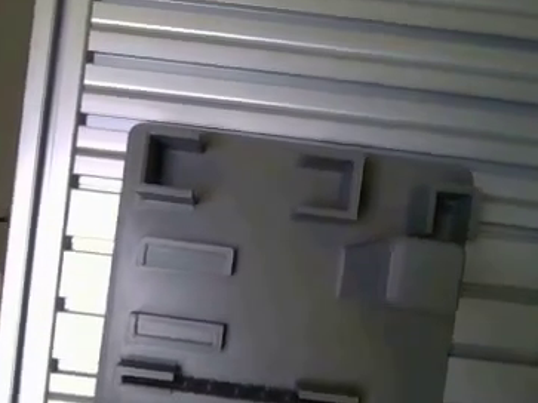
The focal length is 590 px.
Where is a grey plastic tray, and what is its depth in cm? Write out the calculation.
Pixel: (285, 283)
Endpoints: (111, 284), (452, 328)
Apparent size = √((452 − 111)² + (328 − 284)²) = 344 px
Actual size ≈ 21.6 cm
Distance from the camera = focal length × actual size ÷ apparent size = 590 × 21.6 ÷ 344 = 37.0 cm
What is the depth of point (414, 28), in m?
0.37
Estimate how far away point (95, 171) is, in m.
0.37
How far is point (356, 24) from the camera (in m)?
0.37
